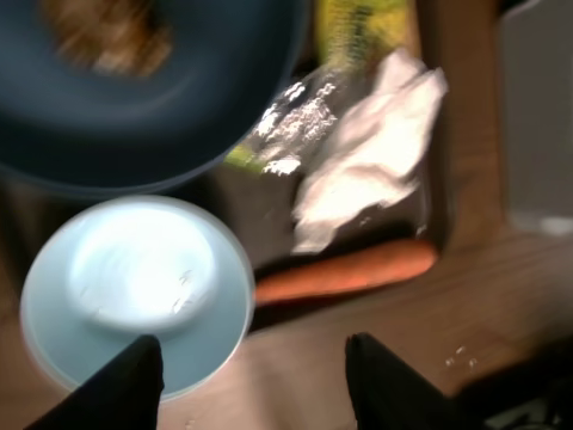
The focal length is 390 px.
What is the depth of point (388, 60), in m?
0.22
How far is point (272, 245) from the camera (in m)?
0.27
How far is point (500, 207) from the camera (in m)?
0.32
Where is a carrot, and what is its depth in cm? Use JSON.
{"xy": [393, 262], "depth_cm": 26.7}
